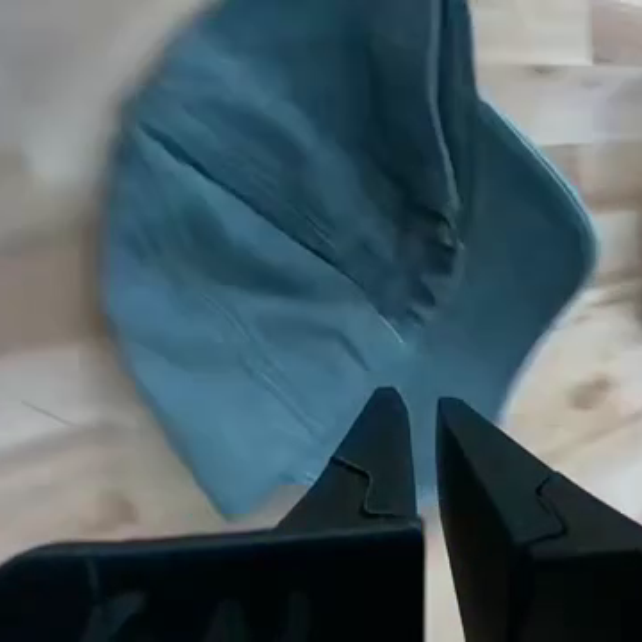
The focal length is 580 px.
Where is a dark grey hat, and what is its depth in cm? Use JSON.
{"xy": [350, 239], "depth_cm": 26.6}
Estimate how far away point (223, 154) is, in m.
0.226
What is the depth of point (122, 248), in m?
0.213
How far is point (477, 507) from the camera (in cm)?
7.4
